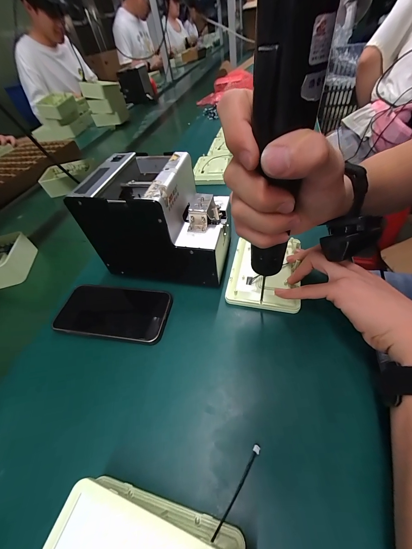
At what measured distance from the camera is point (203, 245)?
0.277m

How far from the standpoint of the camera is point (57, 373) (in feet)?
0.912

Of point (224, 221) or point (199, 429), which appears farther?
point (224, 221)

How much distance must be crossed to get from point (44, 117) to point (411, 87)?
132.0cm

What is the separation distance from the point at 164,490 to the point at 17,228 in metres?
0.659

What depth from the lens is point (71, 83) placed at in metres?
1.350

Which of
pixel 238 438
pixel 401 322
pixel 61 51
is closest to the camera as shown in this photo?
pixel 401 322

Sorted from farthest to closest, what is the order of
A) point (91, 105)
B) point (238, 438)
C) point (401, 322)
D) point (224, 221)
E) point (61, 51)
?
point (61, 51) > point (91, 105) > point (224, 221) > point (238, 438) > point (401, 322)

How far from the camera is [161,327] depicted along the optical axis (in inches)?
11.50

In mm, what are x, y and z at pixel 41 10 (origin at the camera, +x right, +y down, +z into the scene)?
(-765, -1228, 1020)

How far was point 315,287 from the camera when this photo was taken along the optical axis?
25.2 cm

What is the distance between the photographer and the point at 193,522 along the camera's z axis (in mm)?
171

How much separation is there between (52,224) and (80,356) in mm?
362

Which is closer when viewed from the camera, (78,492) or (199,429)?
(78,492)

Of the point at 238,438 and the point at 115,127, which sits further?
the point at 115,127

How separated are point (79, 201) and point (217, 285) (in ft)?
0.673

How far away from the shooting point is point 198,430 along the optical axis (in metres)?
0.218

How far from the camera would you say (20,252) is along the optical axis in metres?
0.424

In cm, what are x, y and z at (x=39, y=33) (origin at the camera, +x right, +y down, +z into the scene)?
(-90.2, -130.8, 119.2)

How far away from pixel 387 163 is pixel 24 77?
1.669 metres

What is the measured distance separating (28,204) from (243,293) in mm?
655

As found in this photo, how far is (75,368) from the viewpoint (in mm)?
279

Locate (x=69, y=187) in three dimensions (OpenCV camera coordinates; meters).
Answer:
(-0.387, -0.245, 0.620)
